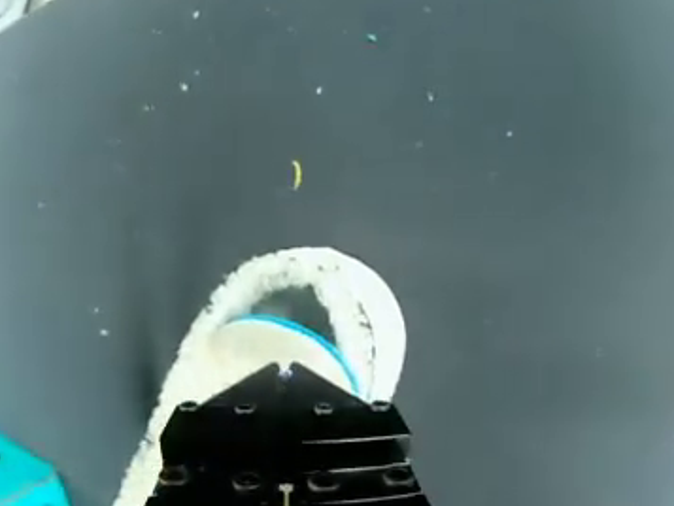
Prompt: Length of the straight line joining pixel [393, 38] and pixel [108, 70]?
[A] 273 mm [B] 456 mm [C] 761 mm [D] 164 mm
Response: D

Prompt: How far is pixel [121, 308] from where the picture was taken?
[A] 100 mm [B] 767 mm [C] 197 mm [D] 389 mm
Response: C

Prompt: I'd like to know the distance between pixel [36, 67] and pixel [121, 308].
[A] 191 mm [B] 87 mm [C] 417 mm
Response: A

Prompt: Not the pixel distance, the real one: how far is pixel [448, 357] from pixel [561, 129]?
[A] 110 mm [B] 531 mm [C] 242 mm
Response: A

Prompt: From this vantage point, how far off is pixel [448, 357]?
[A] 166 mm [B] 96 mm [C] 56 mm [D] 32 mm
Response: A

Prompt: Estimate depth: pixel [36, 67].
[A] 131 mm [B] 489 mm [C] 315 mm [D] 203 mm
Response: D

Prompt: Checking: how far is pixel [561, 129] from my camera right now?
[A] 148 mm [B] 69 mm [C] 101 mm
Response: A

